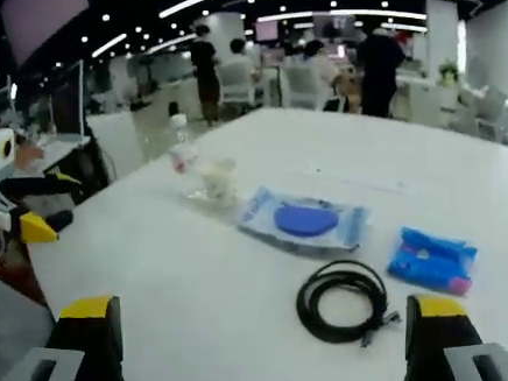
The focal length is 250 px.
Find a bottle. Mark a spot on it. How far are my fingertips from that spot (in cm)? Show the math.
Where the fingertips would meet: pixel (281, 293), depth: about 12.8 cm
Bottle: pixel (182, 150), depth: about 46.3 cm
Forward = object depth - fingertip depth = 46.3 - 12.8 = 33.5 cm
Right of the fingertips: about -16.5 cm
Down from the fingertips: about -13.8 cm
Distance = sqrt(forward^2 + right^2 + down^2) = sqrt(33.5^2 + (-16.5)^2 + (-13.8)^2) = 39.8 cm
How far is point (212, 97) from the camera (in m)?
3.381
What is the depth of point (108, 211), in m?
0.507
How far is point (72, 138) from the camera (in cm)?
59.5
